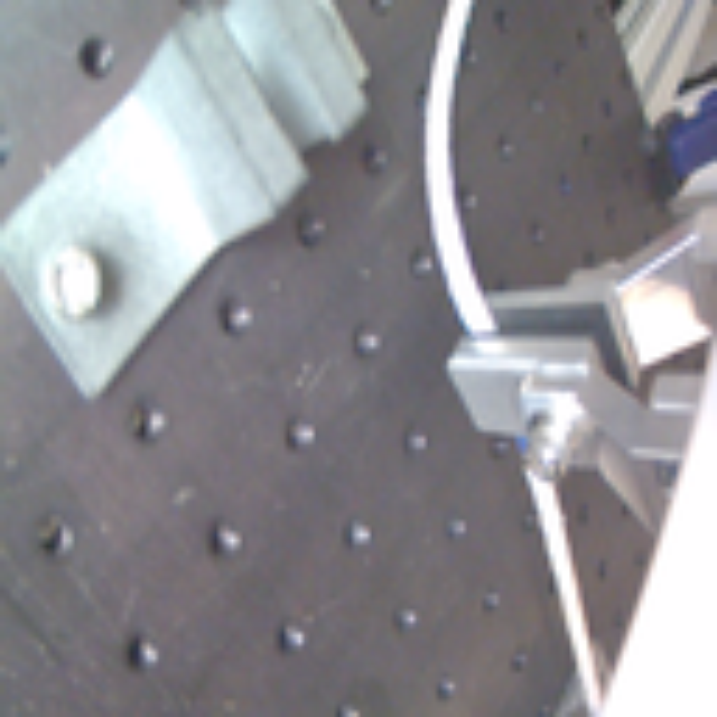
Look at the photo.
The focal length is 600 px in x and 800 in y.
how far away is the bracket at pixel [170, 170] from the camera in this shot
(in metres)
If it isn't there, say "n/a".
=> 0.104 metres
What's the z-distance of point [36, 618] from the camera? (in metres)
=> 0.091 metres
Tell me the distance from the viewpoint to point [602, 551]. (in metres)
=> 0.199 metres
